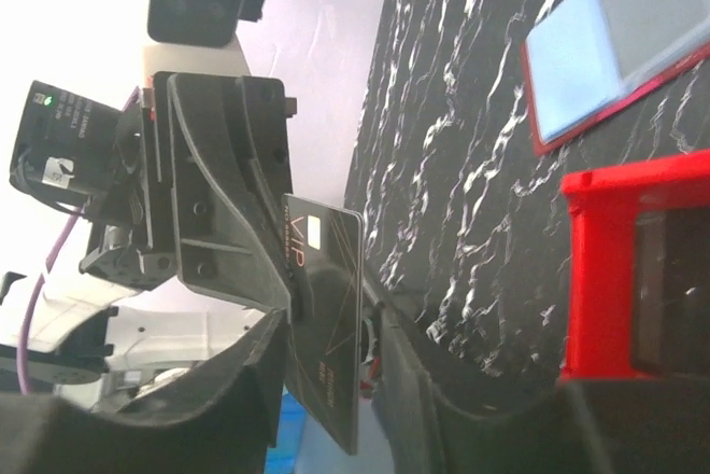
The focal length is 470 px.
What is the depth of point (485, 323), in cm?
41.9
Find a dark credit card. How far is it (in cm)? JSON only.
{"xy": [322, 236], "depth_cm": 15.9}
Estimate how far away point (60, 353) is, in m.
0.48
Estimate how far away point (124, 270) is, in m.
0.35
